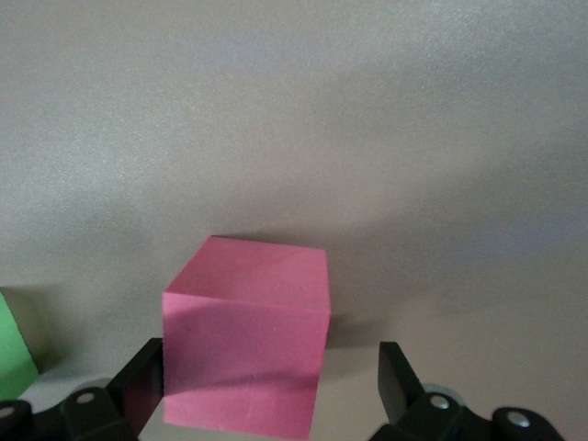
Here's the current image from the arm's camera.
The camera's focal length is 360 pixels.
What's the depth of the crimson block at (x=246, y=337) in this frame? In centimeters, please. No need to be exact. 13 centimetres
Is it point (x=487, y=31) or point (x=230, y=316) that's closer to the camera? point (x=230, y=316)
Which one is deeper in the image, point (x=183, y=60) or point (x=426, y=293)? point (x=426, y=293)
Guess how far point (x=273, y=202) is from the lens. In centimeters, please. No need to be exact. 17 centimetres
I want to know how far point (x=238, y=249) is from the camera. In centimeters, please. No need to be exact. 17 centimetres
